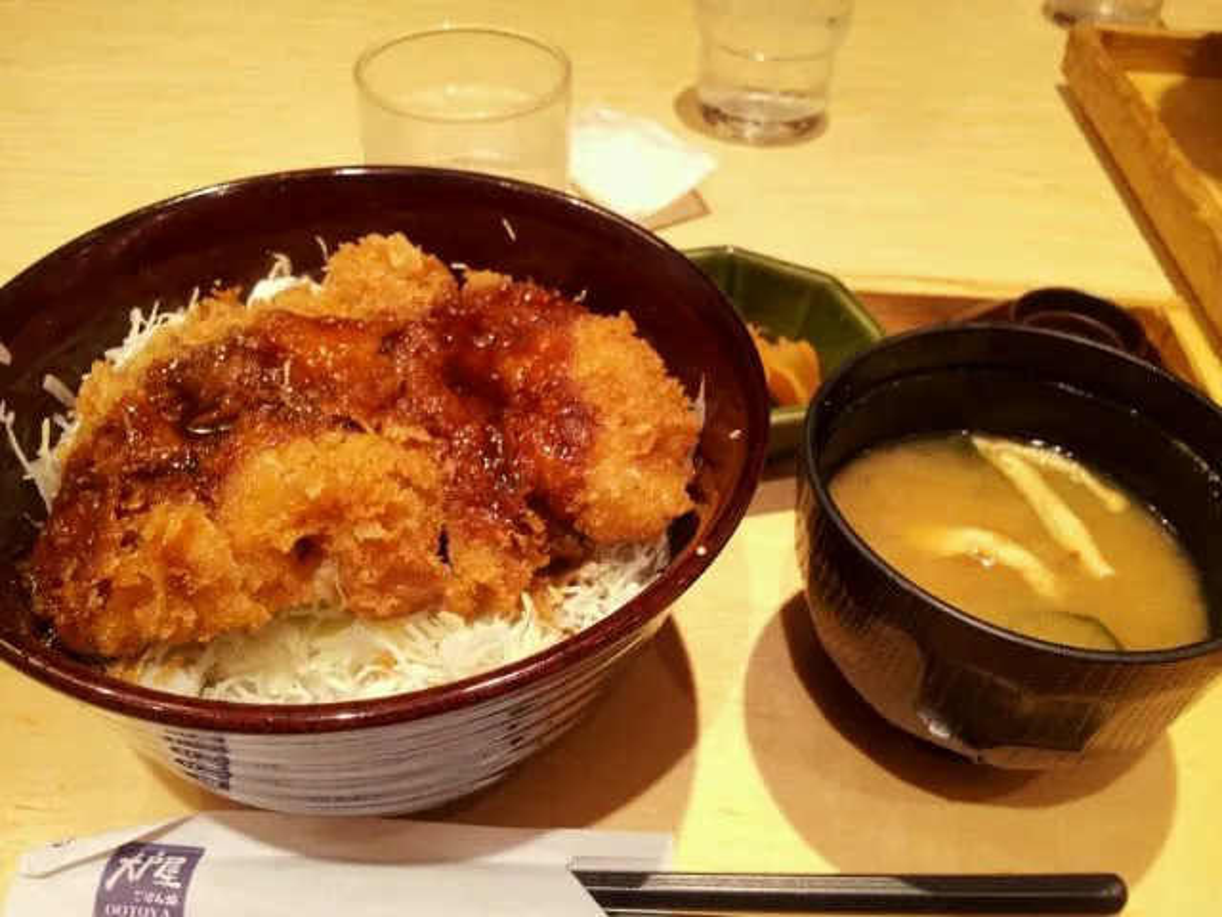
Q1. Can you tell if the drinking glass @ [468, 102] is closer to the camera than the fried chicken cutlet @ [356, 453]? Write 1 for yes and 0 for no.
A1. 0

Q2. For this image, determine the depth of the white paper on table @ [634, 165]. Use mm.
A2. The white paper on table @ [634, 165] sits about 590 mm away.

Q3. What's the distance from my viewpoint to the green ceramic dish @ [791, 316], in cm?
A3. Close to 51.3 cm.

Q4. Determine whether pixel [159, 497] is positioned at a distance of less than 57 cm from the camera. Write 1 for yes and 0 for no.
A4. 1

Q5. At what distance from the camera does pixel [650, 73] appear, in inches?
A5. That's 26.5 in.

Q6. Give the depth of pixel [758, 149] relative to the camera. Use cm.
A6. I'd say 62.2 cm.

